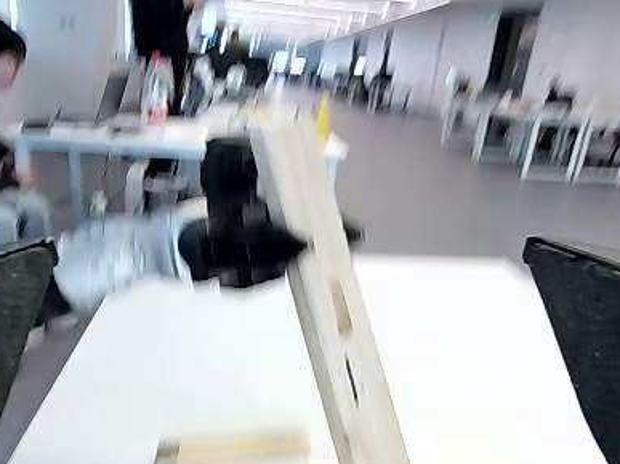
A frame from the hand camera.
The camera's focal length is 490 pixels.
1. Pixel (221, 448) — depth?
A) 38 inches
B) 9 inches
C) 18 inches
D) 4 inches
C)
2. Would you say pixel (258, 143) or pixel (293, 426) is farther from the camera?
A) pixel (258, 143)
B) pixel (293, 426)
B)
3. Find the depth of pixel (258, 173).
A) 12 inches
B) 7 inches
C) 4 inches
A)
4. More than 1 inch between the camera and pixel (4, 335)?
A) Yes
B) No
A)
